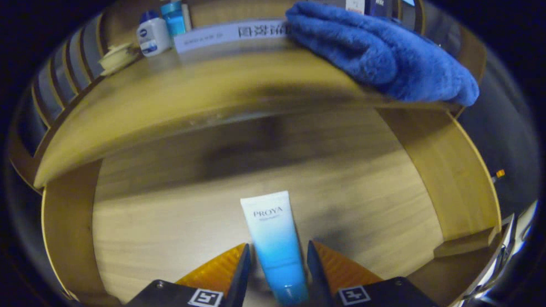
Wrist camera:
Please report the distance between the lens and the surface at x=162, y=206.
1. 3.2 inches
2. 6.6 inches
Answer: 2.
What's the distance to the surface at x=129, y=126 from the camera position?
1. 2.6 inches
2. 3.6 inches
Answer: 2.
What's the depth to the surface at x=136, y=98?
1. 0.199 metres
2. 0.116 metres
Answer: 2.
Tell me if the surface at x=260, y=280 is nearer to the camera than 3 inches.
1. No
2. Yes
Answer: 1.
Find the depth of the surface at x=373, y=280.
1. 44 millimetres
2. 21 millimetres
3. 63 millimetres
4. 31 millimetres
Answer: 3.
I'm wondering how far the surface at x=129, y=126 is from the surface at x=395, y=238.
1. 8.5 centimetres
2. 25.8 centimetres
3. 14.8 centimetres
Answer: 2.
